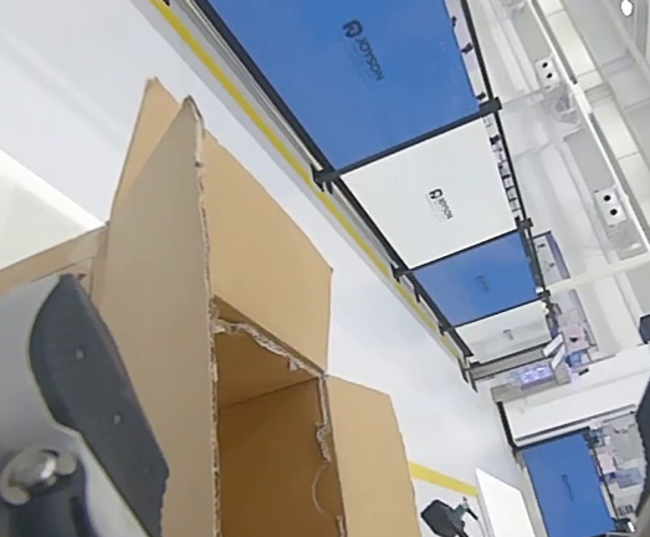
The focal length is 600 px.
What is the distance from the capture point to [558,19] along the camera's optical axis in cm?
761.1

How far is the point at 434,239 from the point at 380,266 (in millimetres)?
420

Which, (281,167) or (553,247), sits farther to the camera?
(553,247)

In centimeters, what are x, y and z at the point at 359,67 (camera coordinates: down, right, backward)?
(-97.2, 17.3, -290.7)

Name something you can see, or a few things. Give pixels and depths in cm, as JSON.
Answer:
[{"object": "box", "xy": [271, 444], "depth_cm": 61.1}]

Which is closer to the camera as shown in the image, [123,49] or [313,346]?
[313,346]

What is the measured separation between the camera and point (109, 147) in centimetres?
182.5

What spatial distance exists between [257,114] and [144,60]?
0.87 metres

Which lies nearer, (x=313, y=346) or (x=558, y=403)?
(x=313, y=346)

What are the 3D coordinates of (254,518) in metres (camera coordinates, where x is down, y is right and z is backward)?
(0.249, -0.070, -0.586)

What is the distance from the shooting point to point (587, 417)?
18.768 feet

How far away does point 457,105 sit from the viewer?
3.16 m

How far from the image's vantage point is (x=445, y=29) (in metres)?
2.77

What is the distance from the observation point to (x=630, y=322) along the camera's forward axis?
6.46m

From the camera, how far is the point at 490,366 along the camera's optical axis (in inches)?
220.91

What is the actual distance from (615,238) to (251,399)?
23.323ft

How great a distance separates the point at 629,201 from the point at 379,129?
494.4 cm

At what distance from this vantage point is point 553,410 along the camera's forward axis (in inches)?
233.40
